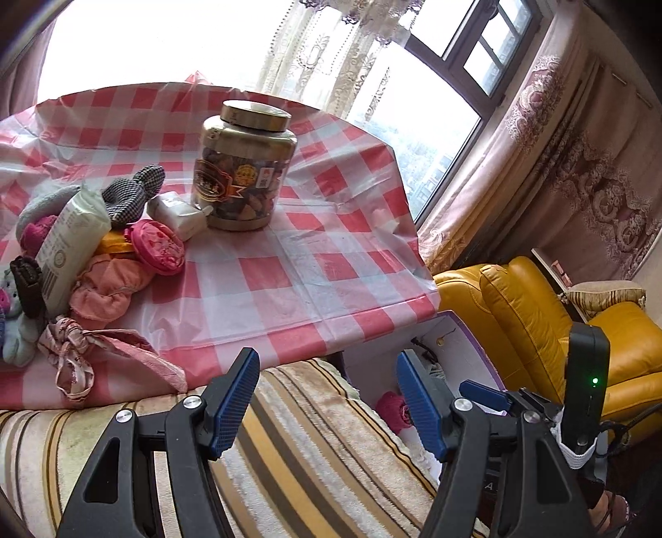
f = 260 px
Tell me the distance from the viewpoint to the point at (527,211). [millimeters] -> 1268mm
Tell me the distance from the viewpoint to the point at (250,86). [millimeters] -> 511mm
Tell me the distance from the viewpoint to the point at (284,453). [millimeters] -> 126mm
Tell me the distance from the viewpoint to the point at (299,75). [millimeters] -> 547mm
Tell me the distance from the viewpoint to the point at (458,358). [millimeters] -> 475mm
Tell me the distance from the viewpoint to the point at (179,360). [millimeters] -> 195mm
